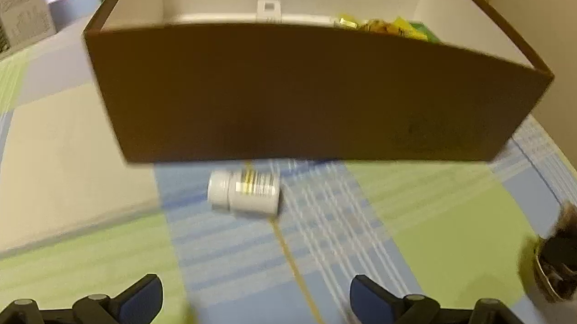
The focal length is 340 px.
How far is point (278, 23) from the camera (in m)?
0.16
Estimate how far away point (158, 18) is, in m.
0.34
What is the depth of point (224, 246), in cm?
22.2
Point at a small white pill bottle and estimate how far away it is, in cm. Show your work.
Pixel: (247, 191)
Endpoints: (208, 186), (279, 195)
Size in pixels = √((279 − 208)² + (195 − 186)²) = 72 px
True size ≈ 4.7 cm
Distance = focal length × true size / size in pixels = 340 × 4.7 / 72 = 22.2 cm
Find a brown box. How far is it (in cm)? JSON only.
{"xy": [196, 80], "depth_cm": 18.9}
